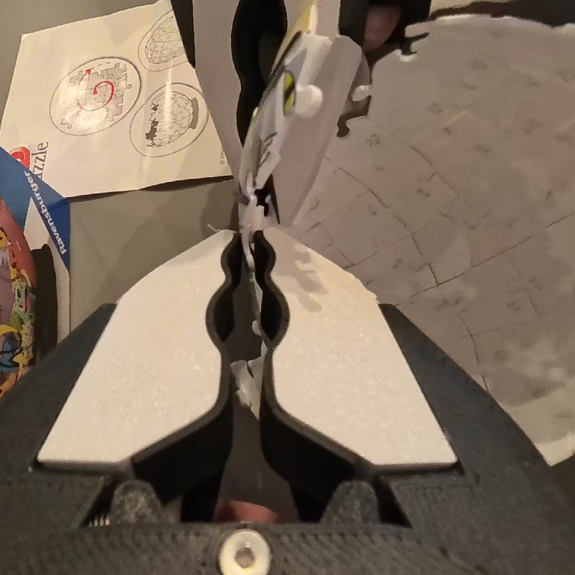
Depth reading at point (395, 487)? Tell me briefly. -> The camera sees point (395, 487) at a depth of 6.4 cm.
Straight-line distance, point (324, 113) to point (516, 370)? Tell me briefly. -> Going straight from point (324, 113) to point (516, 370) covers 9.9 cm.
What distance is there between point (395, 487) and point (558, 297)? Tell me briefly. -> Straight-line distance, point (395, 487) to point (558, 297): 9.0 cm.
How far off is point (11, 484) from whoever took this picture? Tell me briefly. -> The camera sees point (11, 484) at a depth of 5.8 cm.
In this picture, how far from the camera is point (89, 120)? Tell me briefly. -> The camera sees point (89, 120) at a depth of 24.7 cm.
Which of these is closer to the viewer: point (516, 370) or point (312, 293)? Tell me briefly. -> Measured from the camera, the closer of point (516, 370) and point (312, 293) is point (312, 293).
What is the distance between the camera and point (324, 113)? Tell me briefly. -> Point (324, 113) lies at roughly 13.2 cm from the camera.
how far away is point (558, 297) from the camera in this shot
Tell me briefly. -> Point (558, 297) has a depth from the camera of 12.6 cm.
